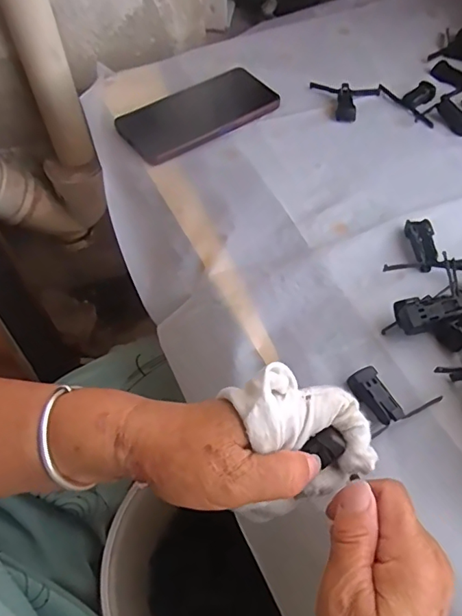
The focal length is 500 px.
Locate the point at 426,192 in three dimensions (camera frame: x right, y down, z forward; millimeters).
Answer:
(193, -113, 481)

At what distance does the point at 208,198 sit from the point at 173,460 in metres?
0.287

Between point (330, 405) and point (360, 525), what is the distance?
0.063 m

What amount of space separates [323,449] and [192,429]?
7.2cm

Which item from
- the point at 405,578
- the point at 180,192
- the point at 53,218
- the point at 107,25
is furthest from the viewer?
the point at 53,218

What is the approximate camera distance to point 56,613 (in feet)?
1.044

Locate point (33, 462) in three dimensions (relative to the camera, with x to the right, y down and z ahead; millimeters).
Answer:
(-106, 85, 275)

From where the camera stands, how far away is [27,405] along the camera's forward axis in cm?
27.6

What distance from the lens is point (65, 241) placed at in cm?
79.3

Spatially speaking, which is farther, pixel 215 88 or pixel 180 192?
pixel 215 88

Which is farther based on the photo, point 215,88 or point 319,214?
point 215,88

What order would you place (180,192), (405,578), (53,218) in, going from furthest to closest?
(53,218)
(180,192)
(405,578)

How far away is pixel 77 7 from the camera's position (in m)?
0.618

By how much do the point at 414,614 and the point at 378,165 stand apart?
1.362 feet

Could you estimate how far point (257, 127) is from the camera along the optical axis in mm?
536

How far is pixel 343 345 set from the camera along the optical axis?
0.378m

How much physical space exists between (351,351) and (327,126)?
0.923 feet

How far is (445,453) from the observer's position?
326 millimetres

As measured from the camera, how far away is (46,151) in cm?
76.0

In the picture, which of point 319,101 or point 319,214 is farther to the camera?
point 319,101

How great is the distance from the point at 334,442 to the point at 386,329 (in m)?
0.153

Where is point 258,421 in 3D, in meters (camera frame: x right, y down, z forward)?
(0.014, 0.056, 0.237)

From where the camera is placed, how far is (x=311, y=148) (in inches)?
20.31
